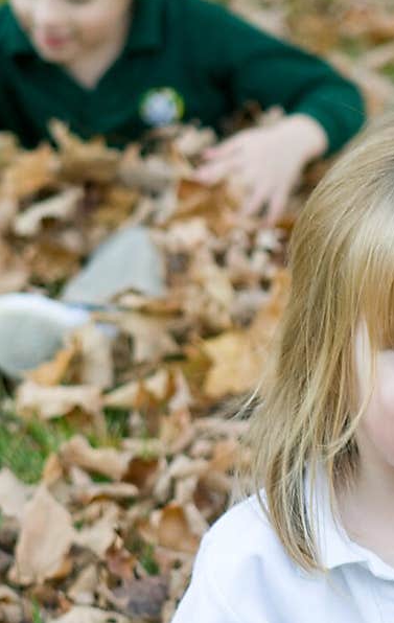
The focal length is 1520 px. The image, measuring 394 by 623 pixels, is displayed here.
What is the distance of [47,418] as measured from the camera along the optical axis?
3.50 metres

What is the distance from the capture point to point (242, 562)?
216 cm

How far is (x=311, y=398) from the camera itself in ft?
7.04

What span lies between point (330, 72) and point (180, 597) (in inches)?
79.8

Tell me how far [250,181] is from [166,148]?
0.41 m

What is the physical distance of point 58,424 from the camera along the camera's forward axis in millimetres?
3508

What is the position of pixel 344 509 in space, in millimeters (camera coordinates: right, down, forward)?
(216, 291, 2212)

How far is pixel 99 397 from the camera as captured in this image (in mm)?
3499

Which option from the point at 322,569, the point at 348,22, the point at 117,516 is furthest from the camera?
the point at 348,22

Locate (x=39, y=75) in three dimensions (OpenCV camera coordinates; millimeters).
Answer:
(-459, -686, 4469)

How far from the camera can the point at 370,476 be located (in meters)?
2.21

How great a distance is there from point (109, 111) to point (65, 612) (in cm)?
192

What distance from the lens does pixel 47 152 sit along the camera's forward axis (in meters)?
4.33

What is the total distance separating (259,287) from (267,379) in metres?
1.55

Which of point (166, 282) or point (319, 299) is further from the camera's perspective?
point (166, 282)

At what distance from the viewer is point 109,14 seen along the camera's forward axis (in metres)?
4.28

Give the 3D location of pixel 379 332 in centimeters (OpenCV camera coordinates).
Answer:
(24, 3, 201)

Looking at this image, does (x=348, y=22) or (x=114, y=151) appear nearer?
(x=114, y=151)

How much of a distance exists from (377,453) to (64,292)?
1939mm

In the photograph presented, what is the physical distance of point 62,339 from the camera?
3655mm

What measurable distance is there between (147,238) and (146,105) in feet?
2.00

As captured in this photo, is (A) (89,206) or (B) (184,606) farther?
(A) (89,206)

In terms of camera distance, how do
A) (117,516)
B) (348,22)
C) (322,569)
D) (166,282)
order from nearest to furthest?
(322,569), (117,516), (166,282), (348,22)
